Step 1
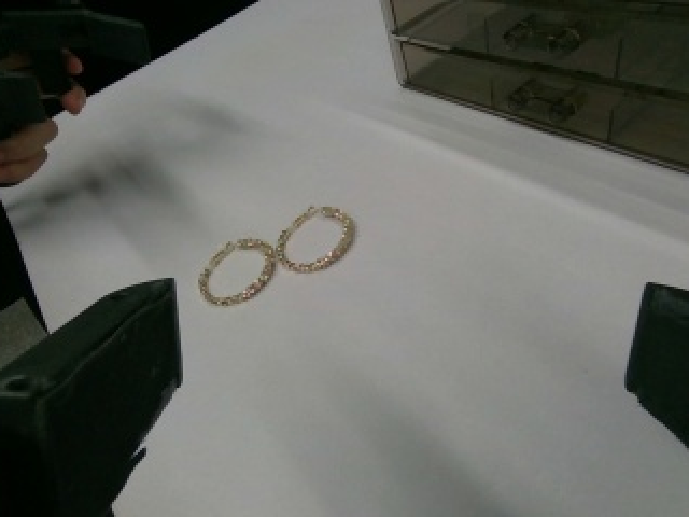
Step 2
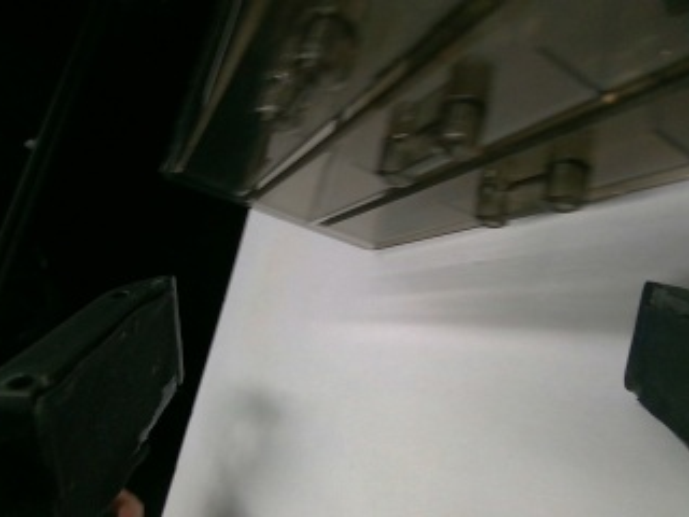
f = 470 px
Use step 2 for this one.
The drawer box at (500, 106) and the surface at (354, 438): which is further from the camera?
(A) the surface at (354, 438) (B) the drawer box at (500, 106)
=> (A) the surface at (354, 438)
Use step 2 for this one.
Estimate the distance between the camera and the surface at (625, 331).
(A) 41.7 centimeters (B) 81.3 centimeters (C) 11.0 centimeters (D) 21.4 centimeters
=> (C) 11.0 centimeters
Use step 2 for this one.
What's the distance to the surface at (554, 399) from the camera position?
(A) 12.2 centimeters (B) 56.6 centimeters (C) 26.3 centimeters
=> (A) 12.2 centimeters
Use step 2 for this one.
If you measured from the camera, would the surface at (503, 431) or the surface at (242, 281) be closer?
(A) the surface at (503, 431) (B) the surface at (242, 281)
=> (A) the surface at (503, 431)
